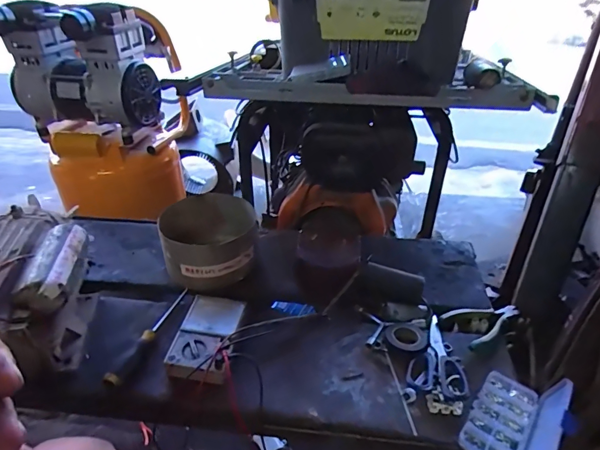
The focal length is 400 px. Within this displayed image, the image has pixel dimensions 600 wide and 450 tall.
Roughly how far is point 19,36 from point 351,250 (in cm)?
84.4

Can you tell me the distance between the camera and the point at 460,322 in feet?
2.250

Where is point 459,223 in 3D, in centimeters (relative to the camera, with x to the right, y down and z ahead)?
(60.9, -0.5, 151.8)

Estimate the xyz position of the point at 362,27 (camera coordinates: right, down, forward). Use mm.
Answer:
(130, -412, 830)

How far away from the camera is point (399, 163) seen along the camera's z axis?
1004 mm

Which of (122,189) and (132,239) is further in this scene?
(122,189)

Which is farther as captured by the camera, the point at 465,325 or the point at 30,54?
the point at 30,54

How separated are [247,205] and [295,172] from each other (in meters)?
0.333

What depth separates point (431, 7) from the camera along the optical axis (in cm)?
77.8

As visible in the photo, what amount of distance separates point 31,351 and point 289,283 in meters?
0.390

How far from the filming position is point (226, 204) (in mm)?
771

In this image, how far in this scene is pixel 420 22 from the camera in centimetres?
79.8

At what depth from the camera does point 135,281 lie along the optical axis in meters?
0.755

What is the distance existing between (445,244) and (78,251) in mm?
679

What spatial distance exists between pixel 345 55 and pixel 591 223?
803mm

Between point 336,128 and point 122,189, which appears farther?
point 122,189

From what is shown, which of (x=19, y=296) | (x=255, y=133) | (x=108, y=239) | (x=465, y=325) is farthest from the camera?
(x=255, y=133)

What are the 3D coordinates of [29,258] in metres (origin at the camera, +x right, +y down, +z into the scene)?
(-0.366, 0.045, 0.537)

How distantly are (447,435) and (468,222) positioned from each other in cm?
112.7

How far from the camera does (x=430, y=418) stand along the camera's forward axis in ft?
1.775

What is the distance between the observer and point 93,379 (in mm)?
546

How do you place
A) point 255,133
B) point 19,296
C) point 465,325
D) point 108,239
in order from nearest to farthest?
point 19,296 < point 465,325 < point 108,239 < point 255,133

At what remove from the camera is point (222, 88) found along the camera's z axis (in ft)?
2.755
